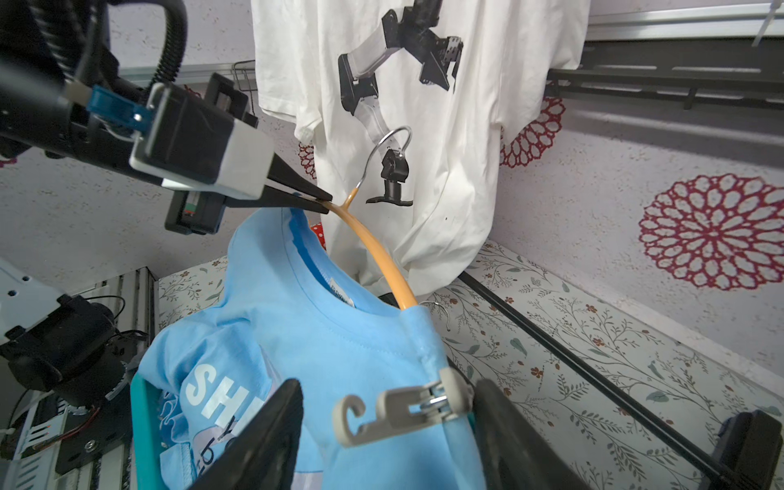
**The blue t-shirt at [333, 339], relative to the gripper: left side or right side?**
left

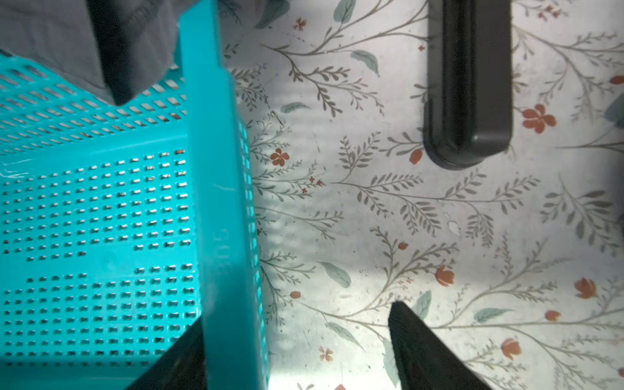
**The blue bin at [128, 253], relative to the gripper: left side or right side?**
left

